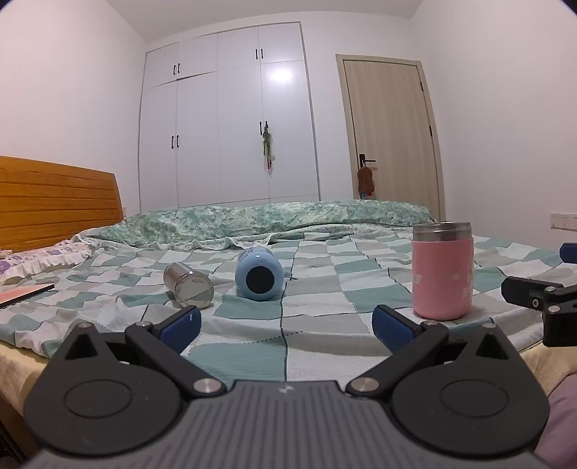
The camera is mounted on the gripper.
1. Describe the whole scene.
A bedroom with white walls is seen from low over a bed with a green and white checked cover. Three rounded objects, one pink, one blue and one greyish, are on the bed, and black gripper parts fill the foreground. A tall white wardrobe and a closed wooden door stand behind.
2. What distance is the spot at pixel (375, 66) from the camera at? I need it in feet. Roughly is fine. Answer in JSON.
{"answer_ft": 7}
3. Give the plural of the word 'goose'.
Geese
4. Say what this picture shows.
A black gripper is in front of a bed with a few rounded objects lying or standing on its checked cover.
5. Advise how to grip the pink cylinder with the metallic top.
Close gently around its sides.
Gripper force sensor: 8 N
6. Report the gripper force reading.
The gripper force reading is 8 N.
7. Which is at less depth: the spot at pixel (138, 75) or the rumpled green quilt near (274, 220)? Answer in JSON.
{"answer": "rumpled green quilt near (274, 220)"}
